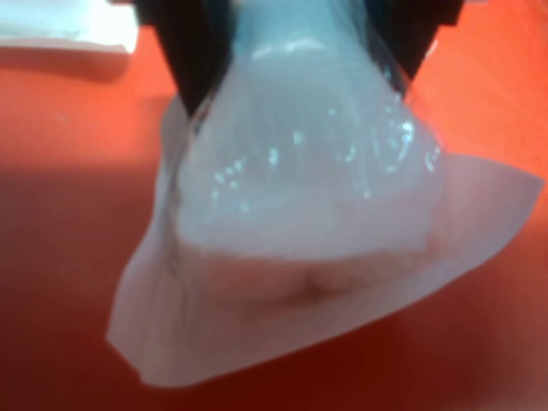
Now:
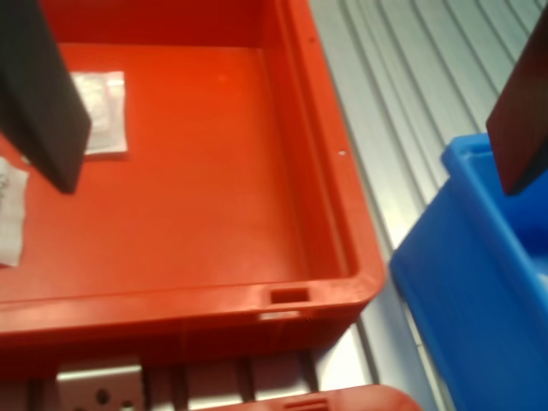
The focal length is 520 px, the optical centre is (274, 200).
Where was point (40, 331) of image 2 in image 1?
out of view
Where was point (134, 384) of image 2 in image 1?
out of view
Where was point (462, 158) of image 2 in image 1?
out of view
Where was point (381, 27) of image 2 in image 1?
out of view
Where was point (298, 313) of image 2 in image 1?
out of view
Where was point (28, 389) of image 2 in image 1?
out of view
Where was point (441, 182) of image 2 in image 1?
out of view
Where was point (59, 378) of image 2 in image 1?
out of view
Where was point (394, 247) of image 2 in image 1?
out of view
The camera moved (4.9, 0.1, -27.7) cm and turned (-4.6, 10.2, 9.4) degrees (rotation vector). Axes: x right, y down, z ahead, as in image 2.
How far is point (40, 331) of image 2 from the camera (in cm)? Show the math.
Match in image 1: out of view, so can't triangulate
Estimated depth ≈ 24.0 cm
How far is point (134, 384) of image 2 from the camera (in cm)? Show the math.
Match in image 1: out of view, so can't triangulate
Estimated depth ≈ 27.2 cm
